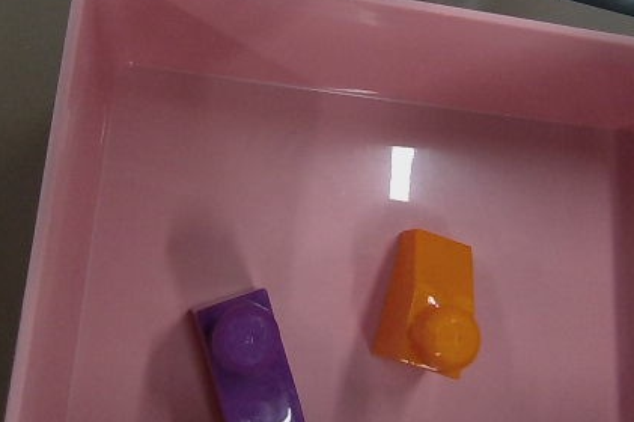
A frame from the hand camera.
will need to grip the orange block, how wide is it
The real width of the orange block is roughly 4.4 cm.
